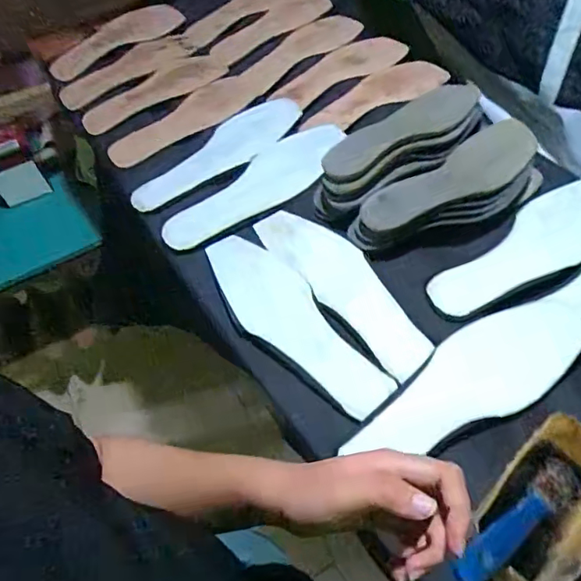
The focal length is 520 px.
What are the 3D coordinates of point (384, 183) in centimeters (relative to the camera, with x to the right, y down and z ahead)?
(10.8, -12.3, 58.5)

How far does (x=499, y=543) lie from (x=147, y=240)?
0.499 metres

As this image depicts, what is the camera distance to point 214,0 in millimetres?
1142

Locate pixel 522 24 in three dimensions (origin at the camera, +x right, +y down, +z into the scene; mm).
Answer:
(385, -440, 819)

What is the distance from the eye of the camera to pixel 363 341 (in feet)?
1.715

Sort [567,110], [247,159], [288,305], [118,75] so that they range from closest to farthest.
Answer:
1. [288,305]
2. [247,159]
3. [567,110]
4. [118,75]

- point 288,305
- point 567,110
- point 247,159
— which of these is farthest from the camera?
point 567,110

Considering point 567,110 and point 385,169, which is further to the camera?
point 567,110

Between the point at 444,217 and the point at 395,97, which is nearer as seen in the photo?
the point at 444,217

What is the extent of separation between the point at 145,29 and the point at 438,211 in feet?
2.190

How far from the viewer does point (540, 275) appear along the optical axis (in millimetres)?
552

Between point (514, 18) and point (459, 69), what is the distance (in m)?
0.148

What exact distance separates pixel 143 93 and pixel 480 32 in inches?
23.24

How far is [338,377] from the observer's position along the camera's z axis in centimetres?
51.6

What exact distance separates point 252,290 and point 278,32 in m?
0.532

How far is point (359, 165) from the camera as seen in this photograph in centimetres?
58.0

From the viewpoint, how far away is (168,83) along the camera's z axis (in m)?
0.810

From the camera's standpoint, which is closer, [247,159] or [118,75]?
[247,159]

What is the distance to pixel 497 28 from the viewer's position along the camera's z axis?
85.6 cm

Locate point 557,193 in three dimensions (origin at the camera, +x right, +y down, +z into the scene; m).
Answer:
(0.319, -0.115, 0.601)

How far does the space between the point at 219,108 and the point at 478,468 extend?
25.92 inches

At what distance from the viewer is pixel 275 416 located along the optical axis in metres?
0.532

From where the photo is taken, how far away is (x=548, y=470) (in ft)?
1.401
